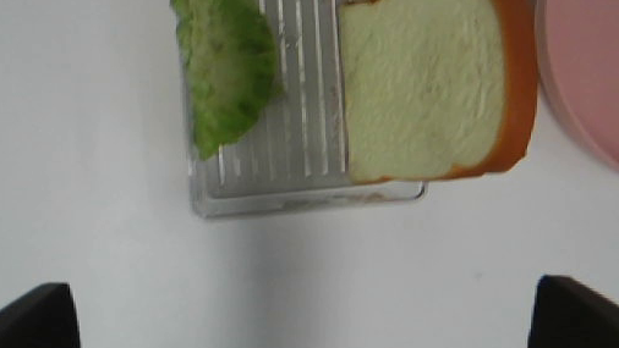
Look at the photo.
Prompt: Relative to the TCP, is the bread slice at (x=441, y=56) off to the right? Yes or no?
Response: Yes.

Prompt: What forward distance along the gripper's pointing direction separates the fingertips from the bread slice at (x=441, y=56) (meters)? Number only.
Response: 0.187

